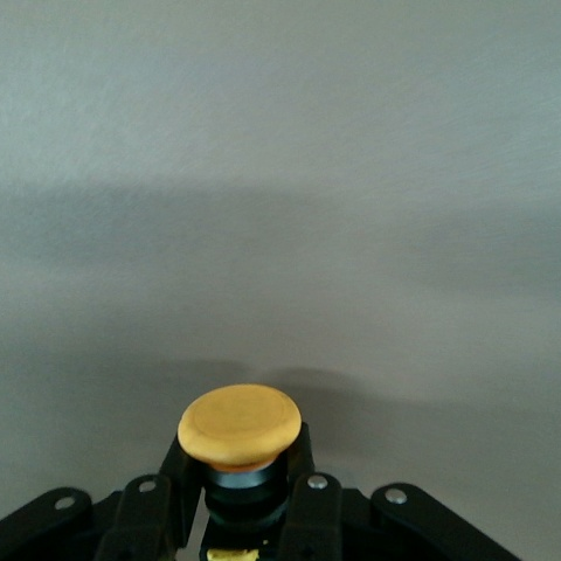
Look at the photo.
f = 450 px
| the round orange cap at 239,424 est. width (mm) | 38 |
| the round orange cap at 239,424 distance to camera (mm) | 138 |
